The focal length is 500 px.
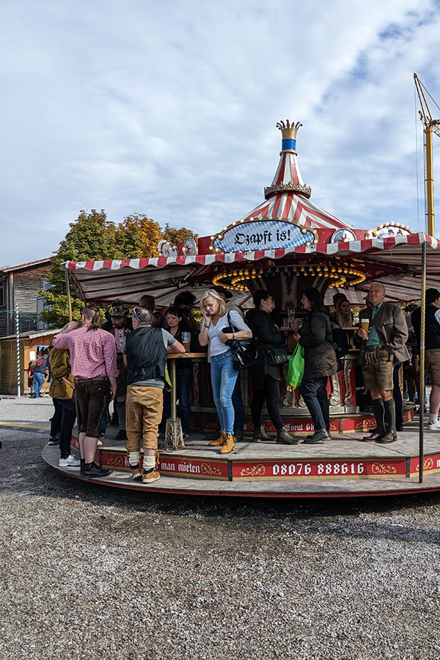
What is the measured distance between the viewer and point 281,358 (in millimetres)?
5867

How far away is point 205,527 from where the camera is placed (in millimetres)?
4395

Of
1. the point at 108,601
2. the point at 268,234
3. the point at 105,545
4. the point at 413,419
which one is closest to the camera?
the point at 108,601

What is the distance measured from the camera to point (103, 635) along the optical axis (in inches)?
108

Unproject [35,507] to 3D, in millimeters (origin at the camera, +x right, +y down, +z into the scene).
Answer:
(-1912, 1836, 5191)

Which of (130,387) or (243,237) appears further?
(243,237)

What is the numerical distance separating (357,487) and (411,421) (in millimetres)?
3842

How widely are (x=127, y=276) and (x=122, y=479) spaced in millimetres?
3833

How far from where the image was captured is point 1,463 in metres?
7.52

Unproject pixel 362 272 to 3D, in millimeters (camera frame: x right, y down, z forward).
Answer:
(2450, -989, 8602)

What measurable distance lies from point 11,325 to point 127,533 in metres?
28.8

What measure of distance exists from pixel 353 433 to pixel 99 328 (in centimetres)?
376

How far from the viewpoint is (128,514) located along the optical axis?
15.8 feet

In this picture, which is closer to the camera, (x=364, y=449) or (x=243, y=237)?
(x=364, y=449)

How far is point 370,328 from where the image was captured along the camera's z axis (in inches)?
239

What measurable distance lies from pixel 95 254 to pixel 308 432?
2068 centimetres

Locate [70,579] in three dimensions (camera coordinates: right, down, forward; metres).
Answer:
(-1.03, 1.72, 3.45)

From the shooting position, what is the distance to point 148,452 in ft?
16.5

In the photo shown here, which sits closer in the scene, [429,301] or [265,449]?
[265,449]

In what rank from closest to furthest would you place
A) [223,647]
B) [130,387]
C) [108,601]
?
[223,647]
[108,601]
[130,387]

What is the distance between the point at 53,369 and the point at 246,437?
2730 millimetres

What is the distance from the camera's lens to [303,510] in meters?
4.84

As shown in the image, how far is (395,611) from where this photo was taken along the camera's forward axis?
2.92 metres
